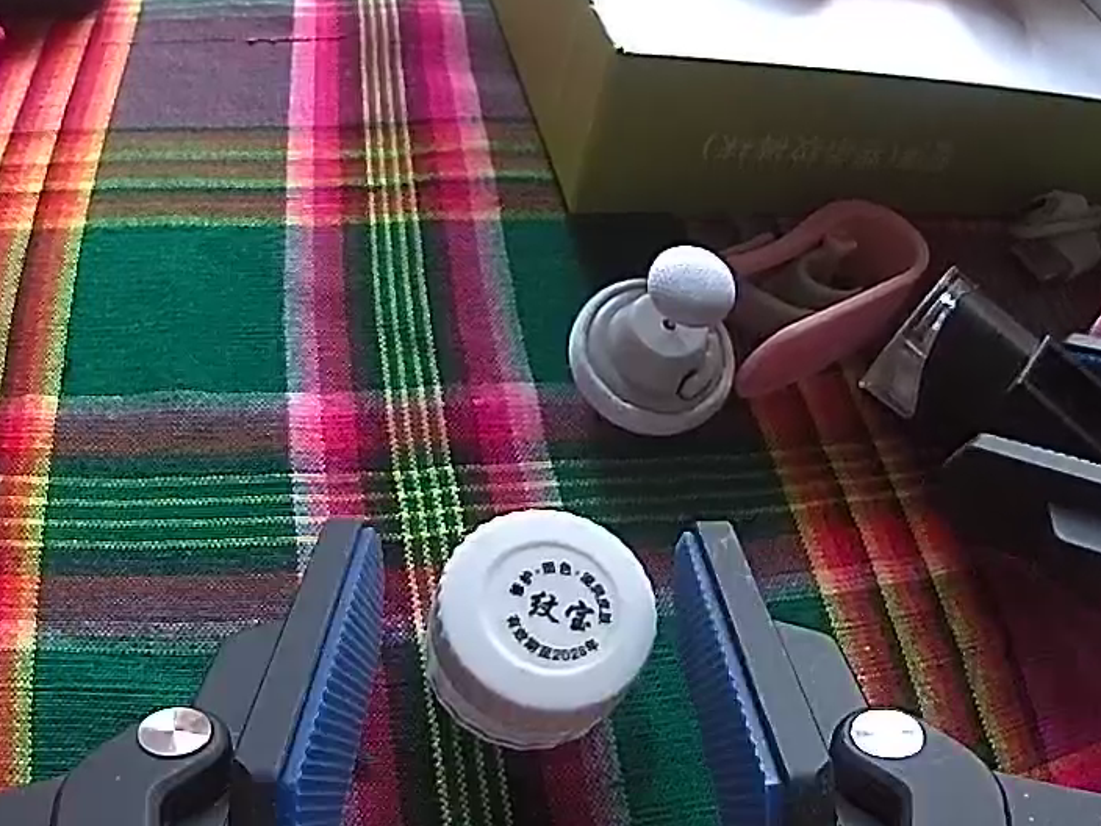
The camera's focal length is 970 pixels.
the small white capped bottle @ column 545, row 620 depth estimate: 0.109 m.
true width of the small white capped bottle @ column 545, row 620: 0.026 m.
